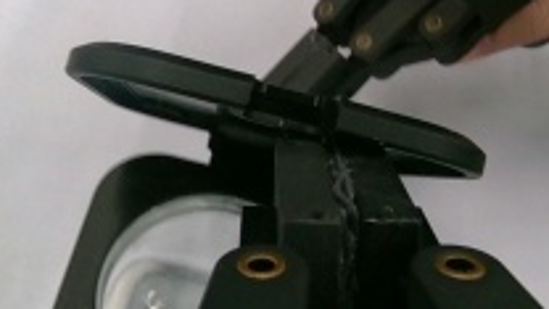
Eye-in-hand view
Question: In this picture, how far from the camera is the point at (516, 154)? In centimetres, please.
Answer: 29.8 cm

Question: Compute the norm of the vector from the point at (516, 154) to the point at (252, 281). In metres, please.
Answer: 0.261 m

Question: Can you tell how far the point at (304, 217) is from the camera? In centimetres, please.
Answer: 8.2 cm

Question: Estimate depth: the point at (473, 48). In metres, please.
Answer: 0.195 m

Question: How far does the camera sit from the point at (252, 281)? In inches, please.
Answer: 2.8 in

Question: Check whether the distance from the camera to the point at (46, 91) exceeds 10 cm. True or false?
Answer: true

